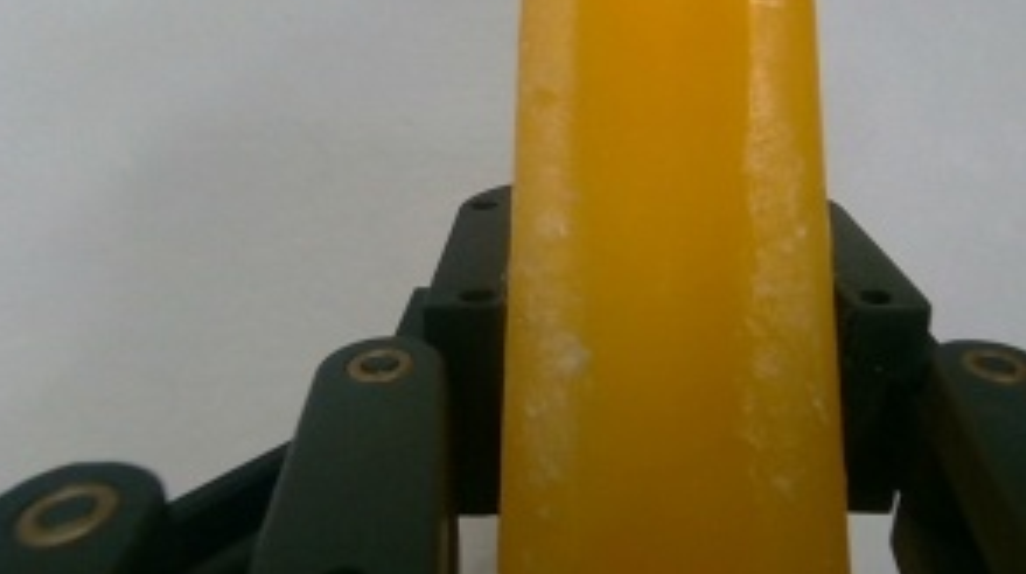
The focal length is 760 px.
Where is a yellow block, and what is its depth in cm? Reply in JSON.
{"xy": [674, 505], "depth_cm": 6.8}
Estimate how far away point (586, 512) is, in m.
0.068
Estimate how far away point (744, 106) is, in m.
0.077
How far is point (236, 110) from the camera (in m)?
0.169
